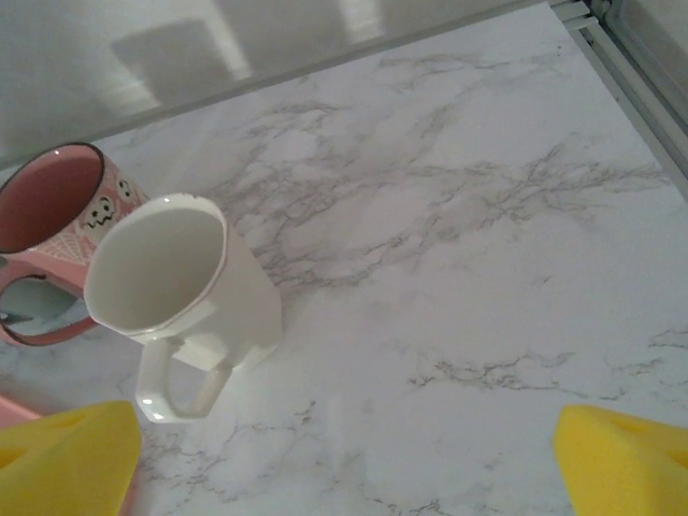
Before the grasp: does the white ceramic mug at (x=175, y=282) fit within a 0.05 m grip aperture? no
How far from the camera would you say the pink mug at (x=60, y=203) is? 0.300 m
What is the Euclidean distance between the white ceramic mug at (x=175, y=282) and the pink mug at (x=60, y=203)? 0.109 m
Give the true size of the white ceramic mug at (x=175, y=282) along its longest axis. 0.110 m
